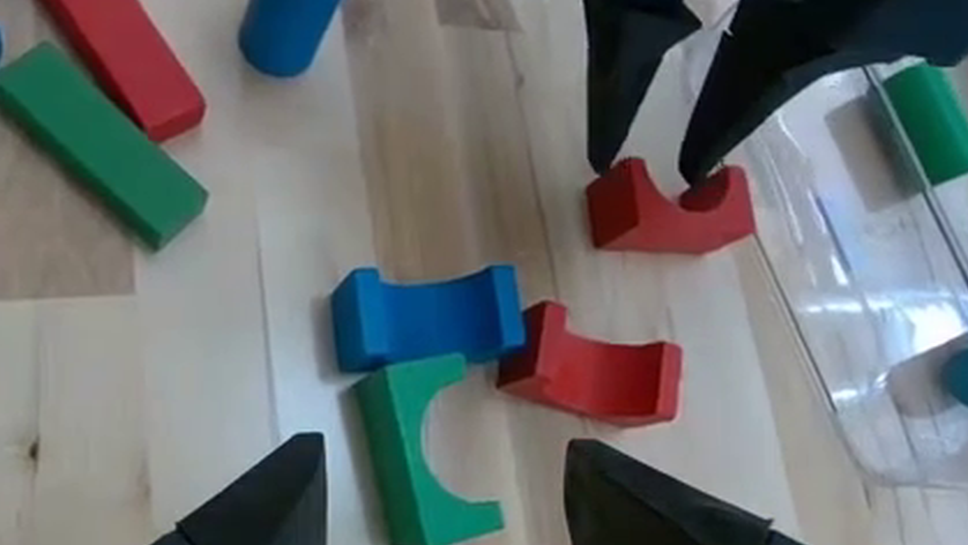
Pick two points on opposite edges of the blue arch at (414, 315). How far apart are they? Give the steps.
True span: about 6.6 cm
Edge pixels: (333, 323), (519, 305)
Span in the image = sqrt((519 - 333)^2 + (323 - 305)^2) = 187 px
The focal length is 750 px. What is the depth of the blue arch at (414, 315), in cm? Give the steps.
Depth = focal length * true span / span in the image = 750 * 6.6 / 187 = 26.5 cm
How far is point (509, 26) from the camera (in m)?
0.331
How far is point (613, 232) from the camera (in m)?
0.306
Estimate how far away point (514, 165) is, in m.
0.315
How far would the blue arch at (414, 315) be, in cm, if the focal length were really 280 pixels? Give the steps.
Depth = focal length * true span / span in the image = 280 * 6.6 / 187 = 9.9 cm
